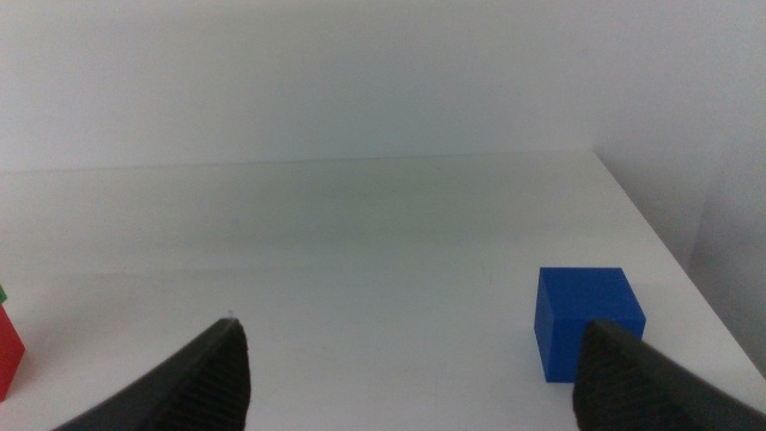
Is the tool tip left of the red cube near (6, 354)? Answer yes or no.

No.

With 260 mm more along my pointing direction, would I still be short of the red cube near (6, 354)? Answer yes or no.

No.

